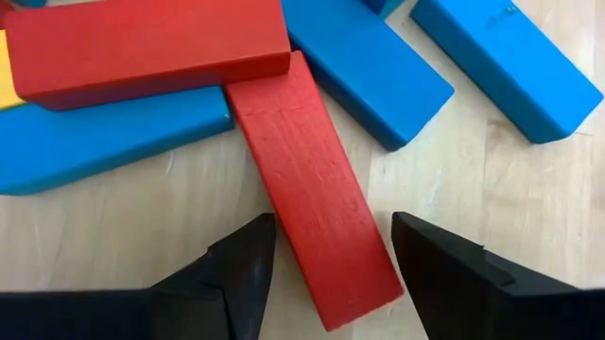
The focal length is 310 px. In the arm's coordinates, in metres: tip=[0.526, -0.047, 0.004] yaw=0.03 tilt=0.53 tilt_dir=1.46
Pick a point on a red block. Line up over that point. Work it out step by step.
Red block: pixel (316, 222)
Where the gripper would land: (332, 223)
Error right in the picture ≈ -0.007 m
Error up in the picture ≈ 0.000 m
Picture right, in the arm's axes = (cos(yaw), sin(yaw)) = (cos(0.03), sin(0.03)) = (1.000, 0.030)
Picture up, in the arm's axes = (-sin(yaw), cos(yaw)) = (-0.030, 1.000)
Move = error right × picture right + error up × picture up = -0.007 × (1.000, 0.030) + 0.000 × (-0.030, 1.000) = (-0.007, 0.000) m
Target = tip + move = (0.526, -0.047) + (-0.007, 0.000) = (0.519, -0.047) m
Distance to move = √((-0.007)² + 0.000²) = 0.007 m
Lined up before the move (within 0.02 m)? 0.007 < 0.02, so yes
